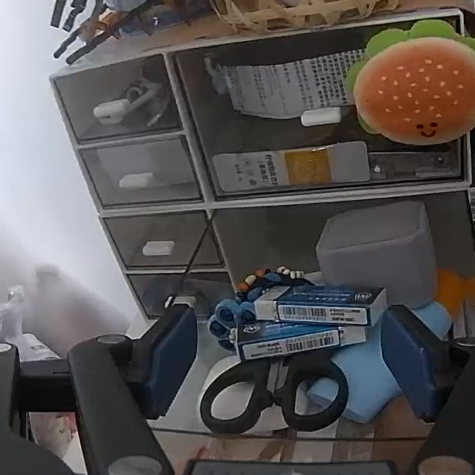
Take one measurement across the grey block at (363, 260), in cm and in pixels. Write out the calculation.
Physical size ≈ 5.6 cm
Edge pixels: (321, 266), (434, 251)
Size in pixels = sqrt((434 - 321)^2 + (266 - 251)^2) = 114 px
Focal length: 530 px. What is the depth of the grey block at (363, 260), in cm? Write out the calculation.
Distance = focal length * physical size / size in pixels = 530 * 5.6 / 114 = 26.0 cm
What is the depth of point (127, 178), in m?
0.29
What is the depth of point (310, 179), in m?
0.28
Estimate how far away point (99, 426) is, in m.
0.07
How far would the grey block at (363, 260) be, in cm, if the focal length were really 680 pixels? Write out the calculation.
Distance = focal length * physical size / size in pixels = 680 * 5.6 / 114 = 33.4 cm
